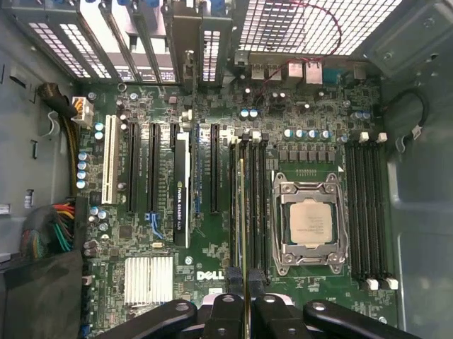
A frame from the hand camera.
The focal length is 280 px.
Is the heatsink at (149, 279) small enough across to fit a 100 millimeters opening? yes
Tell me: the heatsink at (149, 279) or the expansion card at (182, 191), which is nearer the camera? the expansion card
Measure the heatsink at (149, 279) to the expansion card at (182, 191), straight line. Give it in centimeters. 10.4 centimeters
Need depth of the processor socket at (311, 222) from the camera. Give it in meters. 0.280 meters
